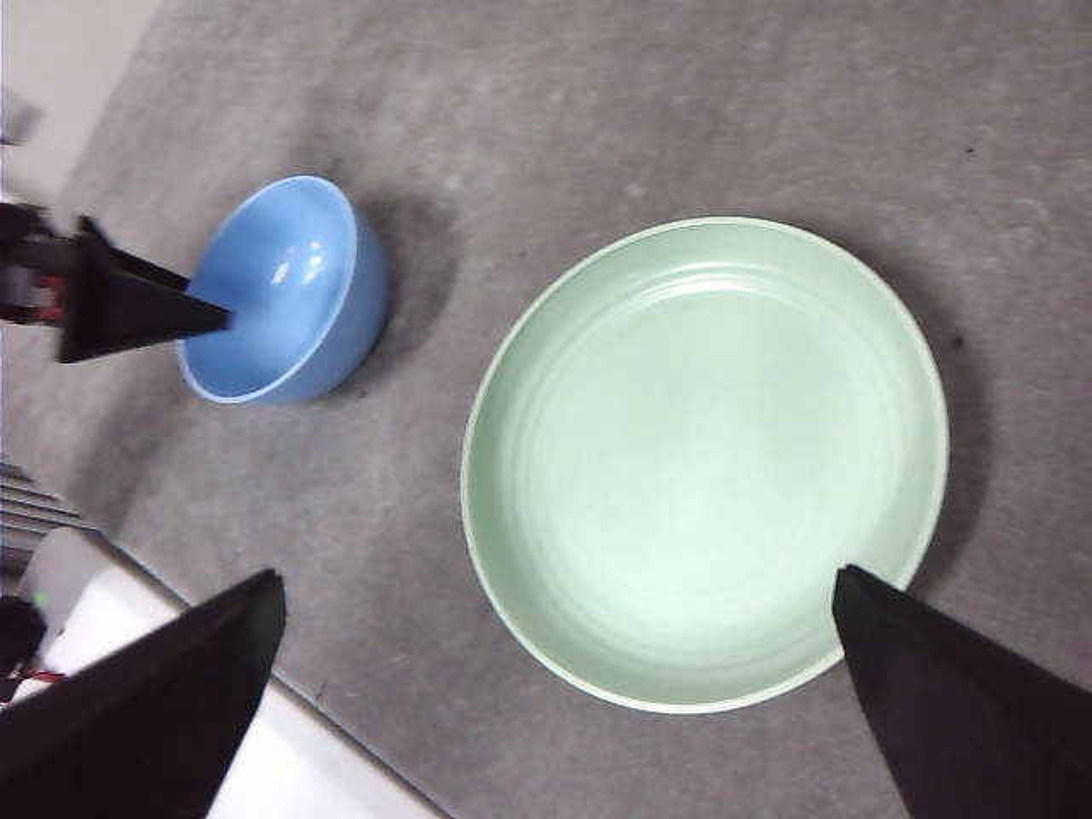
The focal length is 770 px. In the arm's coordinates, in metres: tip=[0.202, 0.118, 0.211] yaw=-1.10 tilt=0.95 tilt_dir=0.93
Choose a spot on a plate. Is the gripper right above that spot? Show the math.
Plate: pixel (700, 453)
Spot straight below the gripper: (847, 694)
Offset right in the image ≈ -0.042 m
Offset up in the image ≈ 0.094 m
Image right, in the arm's axes = (cos(yaw), sin(yaw)) = (cos(-1.10), sin(-1.10)) = (0.454, -0.891)
Image up, in the arm's axes = (-sin(yaw), cos(yaw)) = (0.891, 0.454)
Move = offset right × image right + offset up × image up = -0.042 × (0.454, -0.891) + 0.094 × (0.891, 0.454) = (0.065, 0.080) m
Goal = tip + move = (0.202, 0.118) + (0.065, 0.080) = (0.267, 0.198) m
Distance to move = √(0.065² + 0.080²) = 0.103 m
Lined up (within 0.02 m)? 0.103 ≥ 0.02, so no
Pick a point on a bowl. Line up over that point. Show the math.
Bowl: pixel (282, 289)
Spot straight below the gripper: (847, 694)
Offset right in the image ≈ -0.298 m
Offset up in the image ≈ 0.248 m
Image right, in the arm's axes = (cos(yaw), sin(yaw)) = (cos(-1.10), sin(-1.10)) = (0.454, -0.891)
Image up, in the arm's axes = (-sin(yaw), cos(yaw)) = (0.891, 0.454)
Move = offset right × image right + offset up × image up = -0.298 × (0.454, -0.891) + 0.248 × (0.891, 0.454) = (0.086, 0.378) m
Goal = tip + move = (0.202, 0.118) + (0.086, 0.378) = (0.288, 0.496) m
Distance to move = √(0.086² + 0.378²) = 0.388 m
Lined up already (within 0.02 m)? 0.388 ≥ 0.02, so no
